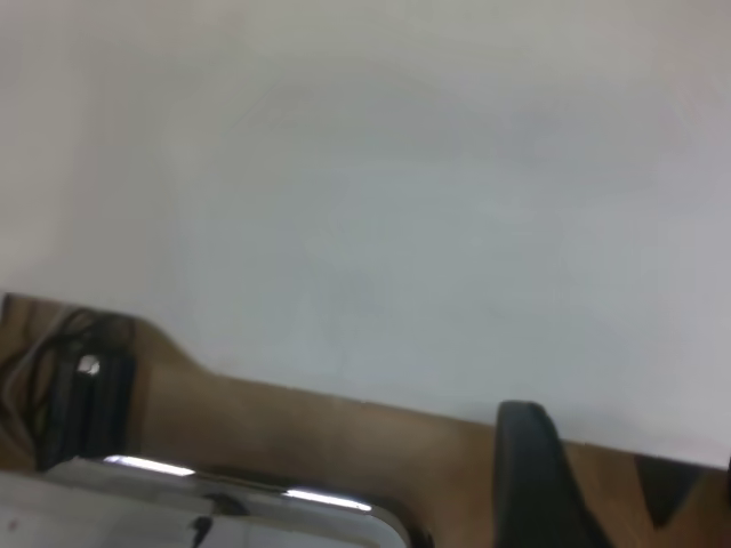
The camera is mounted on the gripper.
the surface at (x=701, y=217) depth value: 39.0 cm
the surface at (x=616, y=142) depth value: 40.1 cm
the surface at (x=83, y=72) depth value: 43.9 cm
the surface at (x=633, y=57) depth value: 40.8 cm
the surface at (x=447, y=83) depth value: 41.7 cm
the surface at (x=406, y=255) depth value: 40.2 cm
